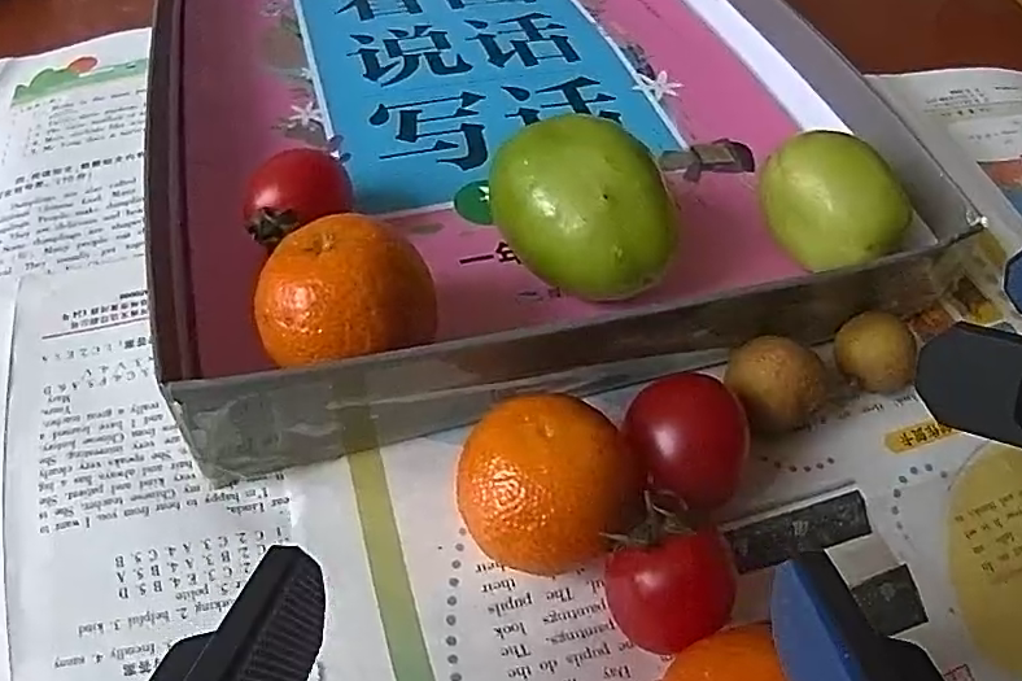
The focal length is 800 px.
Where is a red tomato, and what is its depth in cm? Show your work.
Pixel: (690, 435)
Endpoints: (662, 379), (726, 503)
Apparent span = sqrt((726 - 662)^2 + (503 - 379)^2) = 140 px
Real span: about 3.1 cm
Depth = focal length * real span / apparent span = 800 * 3.1 / 140 = 17.7 cm
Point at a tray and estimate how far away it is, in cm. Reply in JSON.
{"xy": [380, 13], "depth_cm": 29.7}
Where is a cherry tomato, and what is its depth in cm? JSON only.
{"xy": [301, 182], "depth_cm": 19.8}
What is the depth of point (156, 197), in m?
0.19
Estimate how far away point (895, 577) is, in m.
0.19
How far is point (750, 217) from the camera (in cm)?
24.7
